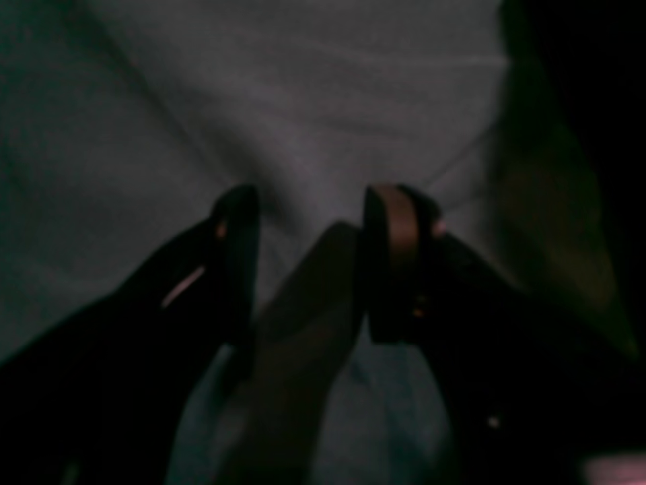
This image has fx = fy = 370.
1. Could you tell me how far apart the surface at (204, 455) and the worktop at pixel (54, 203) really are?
8.9 centimetres
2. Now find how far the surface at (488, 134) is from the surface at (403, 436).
10.7 centimetres
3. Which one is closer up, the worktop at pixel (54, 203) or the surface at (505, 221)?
The worktop at pixel (54, 203)
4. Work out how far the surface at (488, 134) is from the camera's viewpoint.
12.1 centimetres
